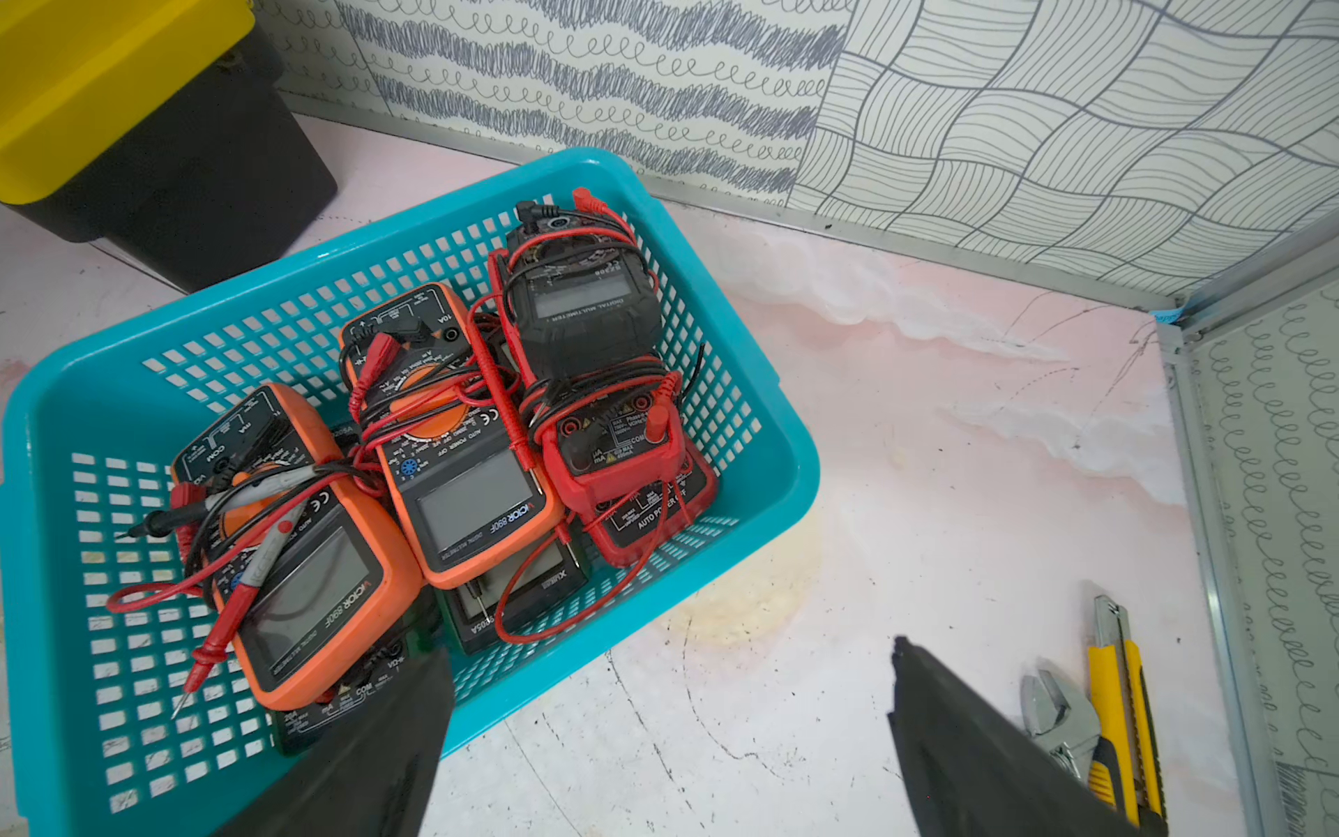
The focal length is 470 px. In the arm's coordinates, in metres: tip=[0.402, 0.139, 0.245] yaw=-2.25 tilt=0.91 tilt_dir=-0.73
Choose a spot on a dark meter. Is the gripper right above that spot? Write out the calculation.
Dark meter: pixel (583, 306)
Going straight down, the gripper lands at: (642, 658)
Offset right in the picture ≈ -0.035 m
Offset up in the picture ≈ 0.139 m
Picture right, in the arm's axes = (cos(yaw), sin(yaw)) = (cos(-2.25), sin(-2.25)) = (-0.628, -0.778)
Picture up, in the arm's axes = (-sin(yaw), cos(yaw)) = (0.778, -0.628)
Move = offset right * picture right + offset up * picture up = -0.035 * (-0.628, -0.778) + 0.139 * (0.778, -0.628) = (0.130, -0.060) m
Target = tip + move = (0.402, 0.139) + (0.130, -0.060) = (0.532, 0.079) m
Length of the move = sqrt(0.130^2 + (-0.060)^2) = 0.143 m
Lined up (within 0.02 m)? 0.143 >= 0.02, so no
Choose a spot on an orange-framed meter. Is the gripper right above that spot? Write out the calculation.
Orange-framed meter: pixel (476, 507)
Going straight down, the gripper lands at: (642, 658)
Offset right in the picture ≈ -0.095 m
Offset up in the picture ≈ 0.070 m
Picture right, in the arm's axes = (cos(yaw), sin(yaw)) = (cos(-2.25), sin(-2.25)) = (-0.628, -0.778)
Picture up, in the arm's axes = (-sin(yaw), cos(yaw)) = (0.778, -0.628)
Move = offset right * picture right + offset up * picture up = -0.095 * (-0.628, -0.778) + 0.070 * (0.778, -0.628) = (0.114, 0.030) m
Target = tip + move = (0.402, 0.139) + (0.114, 0.030) = (0.516, 0.169) m
Length of the move = sqrt(0.114^2 + 0.030^2) = 0.118 m
Lined up (within 0.02 m)? 0.118 >= 0.02, so no
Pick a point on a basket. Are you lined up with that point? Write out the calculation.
Basket: pixel (114, 771)
Going straight down, the gripper lands at: (642, 658)
Offset right in the picture ≈ -0.224 m
Offset up in the picture ≈ -0.041 m
Picture right, in the arm's axes = (cos(yaw), sin(yaw)) = (cos(-2.25), sin(-2.25)) = (-0.628, -0.778)
Picture up, in the arm's axes = (-sin(yaw), cos(yaw)) = (0.778, -0.628)
Move = offset right * picture right + offset up * picture up = -0.224 * (-0.628, -0.778) + (-0.041) * (0.778, -0.628) = (0.109, 0.200) m
Target = tip + move = (0.402, 0.139) + (0.109, 0.200) = (0.511, 0.339) m
Length of the move = sqrt(0.109^2 + 0.200^2) = 0.228 m
Lined up (within 0.02 m)? 0.228 >= 0.02, so no
